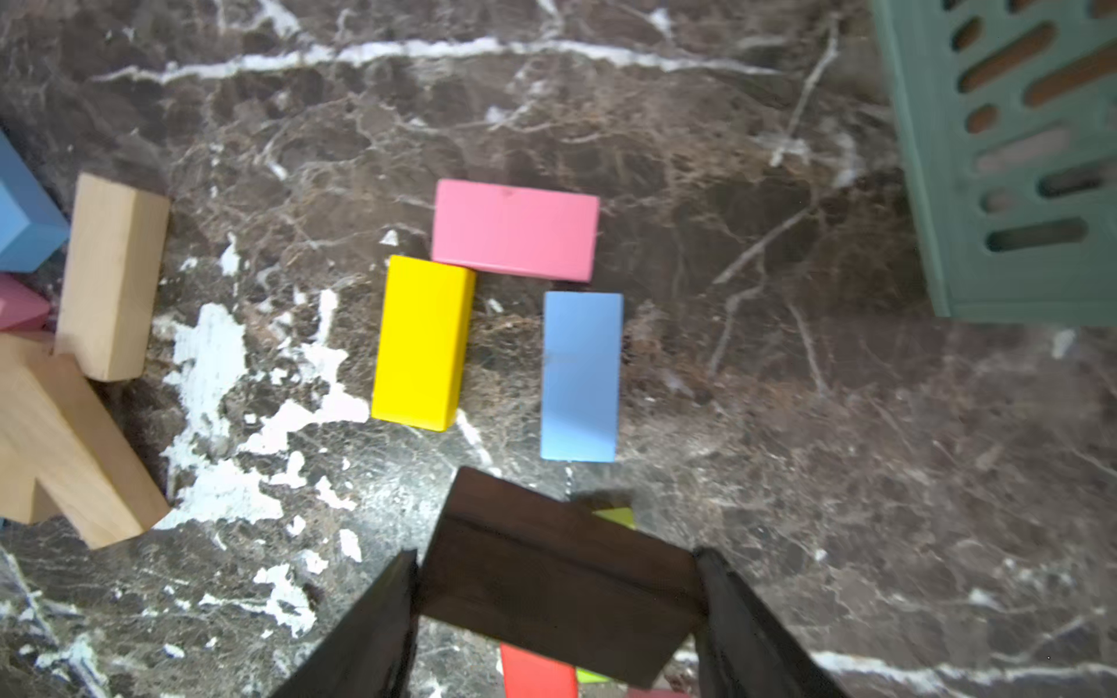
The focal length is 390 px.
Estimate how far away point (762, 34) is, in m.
0.15
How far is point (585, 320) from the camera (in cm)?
14.5
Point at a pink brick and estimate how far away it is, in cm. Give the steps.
Pixel: (518, 231)
Endpoints: (434, 221), (595, 239)
Apparent size = sqrt((595 - 434)**2 + (239 - 221)**2) = 162 px
Actual size ~ 6.0 cm
Distance = focal length * actual size / apparent size = 390 * 6.0 / 162 = 14.4 cm
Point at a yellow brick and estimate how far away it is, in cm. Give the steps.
Pixel: (428, 294)
Endpoints: (410, 425), (433, 262)
Apparent size = sqrt((433 - 410)**2 + (425 - 262)**2) = 165 px
Actual size ~ 5.9 cm
Distance = focal length * actual size / apparent size = 390 * 5.9 / 165 = 13.9 cm
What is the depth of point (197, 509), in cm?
17.9
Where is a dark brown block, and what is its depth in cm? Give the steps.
Pixel: (544, 577)
Endpoints: (433, 536), (694, 629)
Apparent size = sqrt((694 - 433)**2 + (629 - 536)**2) = 277 px
Actual size ~ 5.8 cm
Distance = focal length * actual size / apparent size = 390 * 5.8 / 277 = 8.2 cm
